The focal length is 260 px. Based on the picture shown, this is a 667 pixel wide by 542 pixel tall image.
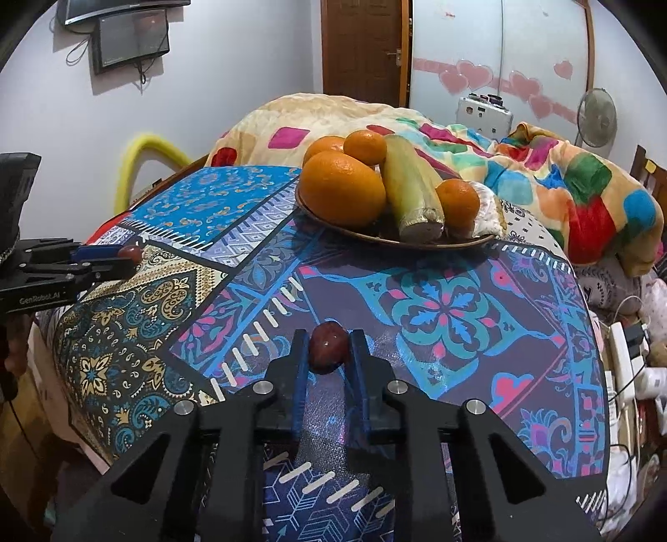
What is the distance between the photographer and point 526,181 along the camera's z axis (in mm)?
405

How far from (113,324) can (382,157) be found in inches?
9.16

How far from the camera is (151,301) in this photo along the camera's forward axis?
151 millimetres

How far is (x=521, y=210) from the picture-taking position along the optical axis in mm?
231

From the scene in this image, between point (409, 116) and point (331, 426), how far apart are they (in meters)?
0.974

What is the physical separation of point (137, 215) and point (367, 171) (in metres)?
0.287

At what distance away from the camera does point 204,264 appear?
0.592 feet

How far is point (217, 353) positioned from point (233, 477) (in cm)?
8.8

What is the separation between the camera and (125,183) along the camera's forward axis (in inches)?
34.02

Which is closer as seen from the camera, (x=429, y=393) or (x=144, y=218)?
(x=429, y=393)

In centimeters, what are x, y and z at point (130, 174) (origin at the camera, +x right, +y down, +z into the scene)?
(-92.0, -48.2, 87.9)

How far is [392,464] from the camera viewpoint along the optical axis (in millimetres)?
81

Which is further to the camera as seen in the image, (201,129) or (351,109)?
(201,129)

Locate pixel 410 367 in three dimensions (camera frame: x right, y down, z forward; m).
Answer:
(0.041, 0.045, 0.117)

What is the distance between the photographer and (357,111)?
0.751 m

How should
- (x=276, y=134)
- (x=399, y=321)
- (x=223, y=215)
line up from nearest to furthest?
(x=399, y=321), (x=223, y=215), (x=276, y=134)

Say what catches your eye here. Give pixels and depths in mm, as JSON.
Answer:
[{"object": "long green fruit", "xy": [411, 196], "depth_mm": 150}, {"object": "plate", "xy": [334, 225], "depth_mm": 171}]

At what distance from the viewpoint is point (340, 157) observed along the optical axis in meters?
0.158
